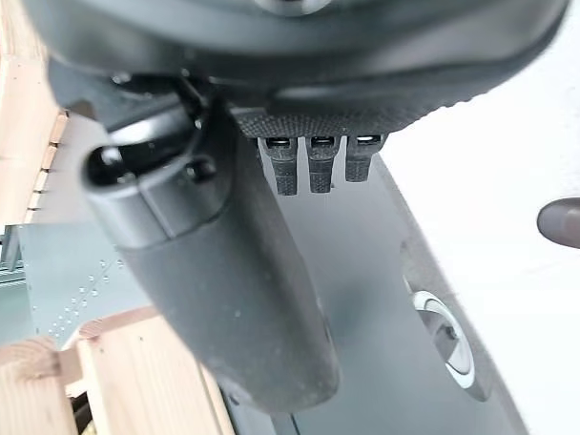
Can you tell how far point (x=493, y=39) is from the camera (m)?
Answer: 0.045 m.
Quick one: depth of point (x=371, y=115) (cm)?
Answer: 6.5 cm.
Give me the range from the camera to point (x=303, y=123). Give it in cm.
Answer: 7.2 cm.
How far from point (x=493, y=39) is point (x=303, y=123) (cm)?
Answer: 3.9 cm.
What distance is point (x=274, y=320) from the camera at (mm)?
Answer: 70 mm.
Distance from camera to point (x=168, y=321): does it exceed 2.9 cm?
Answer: Yes.
